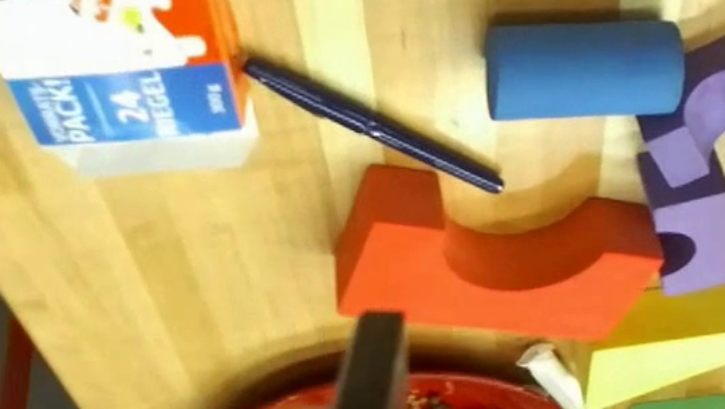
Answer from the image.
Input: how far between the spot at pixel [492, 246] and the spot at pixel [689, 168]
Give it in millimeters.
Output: 121 mm
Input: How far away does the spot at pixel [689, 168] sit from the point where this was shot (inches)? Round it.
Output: 16 in
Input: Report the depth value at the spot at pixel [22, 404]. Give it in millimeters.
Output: 1766 mm
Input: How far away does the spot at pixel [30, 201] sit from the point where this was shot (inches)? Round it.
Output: 19 in
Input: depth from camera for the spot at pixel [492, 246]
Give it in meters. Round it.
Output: 0.50 m
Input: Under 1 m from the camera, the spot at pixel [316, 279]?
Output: Yes
